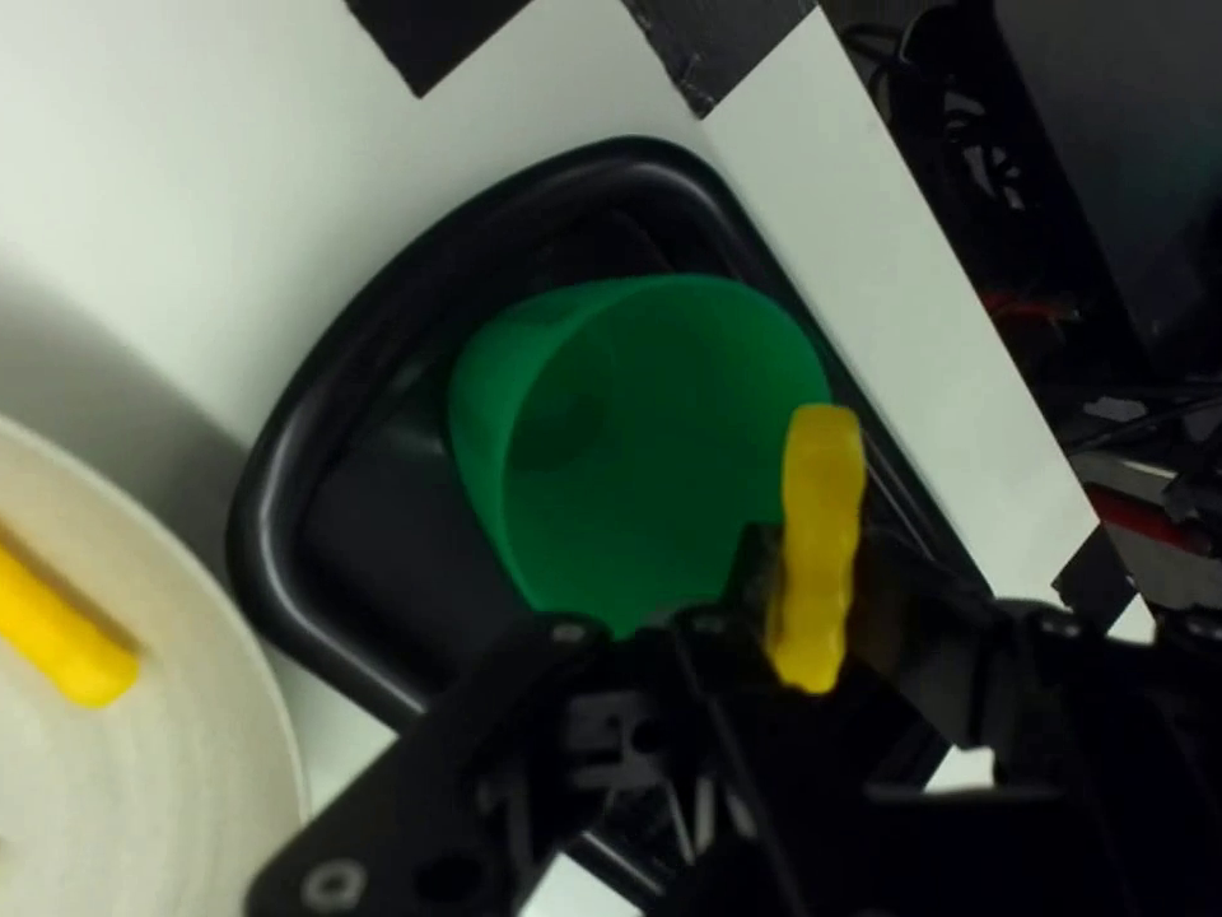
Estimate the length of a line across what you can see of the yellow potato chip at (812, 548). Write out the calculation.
Real size ≈ 1.2 cm
Edges: (782, 545), (857, 553)
Size in pixels = sqrt((857 - 782)^2 + (553 - 545)^2) = 75 px
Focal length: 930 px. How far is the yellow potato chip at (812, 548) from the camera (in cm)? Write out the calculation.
Depth = focal length * real size / size in pixels = 930 * 1.2 / 75 = 14.9 cm
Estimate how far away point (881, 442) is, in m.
0.287
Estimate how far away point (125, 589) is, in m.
0.208
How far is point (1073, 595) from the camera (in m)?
0.388
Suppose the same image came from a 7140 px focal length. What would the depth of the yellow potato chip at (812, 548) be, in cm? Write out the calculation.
Depth = focal length * real size / size in pixels = 7140 * 1.2 / 75 = 114.2 cm
